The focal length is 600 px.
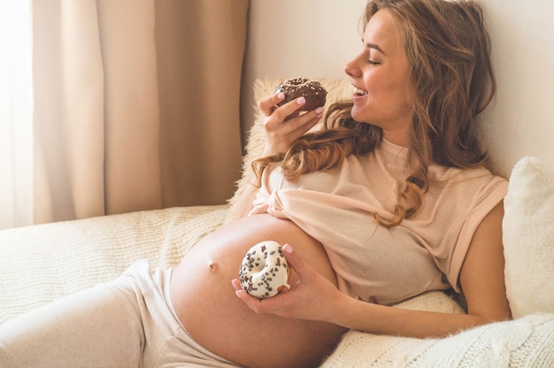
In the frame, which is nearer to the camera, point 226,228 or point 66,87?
point 226,228

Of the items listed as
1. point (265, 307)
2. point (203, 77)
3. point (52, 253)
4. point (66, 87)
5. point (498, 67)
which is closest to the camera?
point (265, 307)

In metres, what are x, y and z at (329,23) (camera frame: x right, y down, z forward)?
(0.17, -0.51, 1.90)

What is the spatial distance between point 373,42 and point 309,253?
50 cm

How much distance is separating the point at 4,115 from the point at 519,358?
1730 millimetres

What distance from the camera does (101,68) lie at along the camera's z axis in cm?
199

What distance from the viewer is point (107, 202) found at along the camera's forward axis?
2145 mm

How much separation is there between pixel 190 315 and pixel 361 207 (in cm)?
42

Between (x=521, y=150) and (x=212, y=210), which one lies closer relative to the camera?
(x=521, y=150)

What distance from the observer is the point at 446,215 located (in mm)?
1260

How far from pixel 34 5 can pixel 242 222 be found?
1.08 meters

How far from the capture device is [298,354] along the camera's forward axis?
1.21 metres

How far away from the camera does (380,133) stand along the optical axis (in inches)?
57.3

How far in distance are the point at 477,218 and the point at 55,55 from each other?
1.46 m

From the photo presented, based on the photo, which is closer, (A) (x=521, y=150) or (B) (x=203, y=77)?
(A) (x=521, y=150)

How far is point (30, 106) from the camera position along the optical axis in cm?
194

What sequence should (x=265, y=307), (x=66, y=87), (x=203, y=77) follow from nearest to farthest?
(x=265, y=307)
(x=66, y=87)
(x=203, y=77)

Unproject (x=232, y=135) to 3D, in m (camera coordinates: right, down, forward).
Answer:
(-0.18, -0.19, 2.41)

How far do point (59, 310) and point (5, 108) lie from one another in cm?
100

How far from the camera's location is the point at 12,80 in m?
1.95

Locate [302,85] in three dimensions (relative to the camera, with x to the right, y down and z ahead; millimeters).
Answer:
(60, -234, 1420)

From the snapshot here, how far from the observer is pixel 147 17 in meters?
2.07

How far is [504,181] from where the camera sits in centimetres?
124
